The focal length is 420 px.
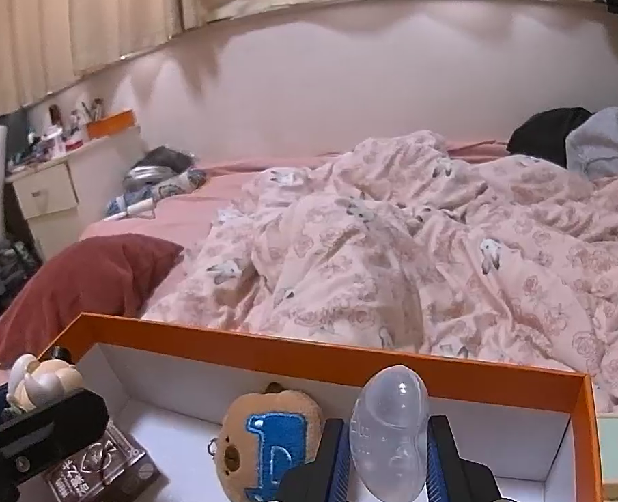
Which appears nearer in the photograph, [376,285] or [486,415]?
[486,415]

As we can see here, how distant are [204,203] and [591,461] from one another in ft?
4.41

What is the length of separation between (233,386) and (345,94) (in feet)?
4.21

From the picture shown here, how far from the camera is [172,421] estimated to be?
8.50 inches

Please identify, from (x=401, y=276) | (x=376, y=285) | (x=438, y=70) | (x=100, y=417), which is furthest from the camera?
(x=438, y=70)

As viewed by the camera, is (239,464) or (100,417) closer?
(100,417)

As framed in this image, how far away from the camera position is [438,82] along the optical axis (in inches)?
47.54

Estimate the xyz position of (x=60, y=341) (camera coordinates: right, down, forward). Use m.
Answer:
(-0.137, 0.042, 0.196)

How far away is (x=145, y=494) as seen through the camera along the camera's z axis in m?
0.17

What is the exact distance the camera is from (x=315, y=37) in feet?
4.13

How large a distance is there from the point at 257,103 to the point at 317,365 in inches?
55.24

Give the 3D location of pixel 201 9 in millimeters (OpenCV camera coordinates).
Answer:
(-409, -856, 1280)

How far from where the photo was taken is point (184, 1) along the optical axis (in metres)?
1.22

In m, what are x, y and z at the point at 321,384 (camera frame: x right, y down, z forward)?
(0.004, 0.052, 0.161)

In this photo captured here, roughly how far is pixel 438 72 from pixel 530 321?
3.112ft

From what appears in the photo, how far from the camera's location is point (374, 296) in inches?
18.29

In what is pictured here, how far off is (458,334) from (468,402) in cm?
44.6

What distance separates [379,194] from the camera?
953 millimetres

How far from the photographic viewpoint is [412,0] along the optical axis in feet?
3.63

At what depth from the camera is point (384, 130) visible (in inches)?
52.62

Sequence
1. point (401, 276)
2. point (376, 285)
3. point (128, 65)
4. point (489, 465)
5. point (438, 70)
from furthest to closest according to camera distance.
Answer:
point (128, 65) → point (438, 70) → point (401, 276) → point (376, 285) → point (489, 465)

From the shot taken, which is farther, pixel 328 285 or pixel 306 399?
pixel 328 285

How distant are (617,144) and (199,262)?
1021mm
